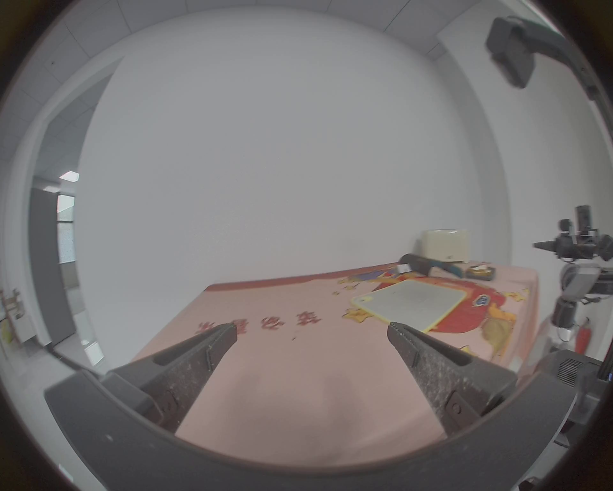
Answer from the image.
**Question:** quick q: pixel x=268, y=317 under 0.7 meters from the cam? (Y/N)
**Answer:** Y

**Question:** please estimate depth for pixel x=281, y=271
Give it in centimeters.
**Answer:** about 67.3 centimeters

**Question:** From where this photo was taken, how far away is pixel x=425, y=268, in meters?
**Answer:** about 0.520 meters

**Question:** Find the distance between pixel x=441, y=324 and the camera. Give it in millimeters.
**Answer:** about 231 millimeters

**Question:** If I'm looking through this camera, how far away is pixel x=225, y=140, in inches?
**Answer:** about 23.3 inches

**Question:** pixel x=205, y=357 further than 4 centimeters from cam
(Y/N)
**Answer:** Y

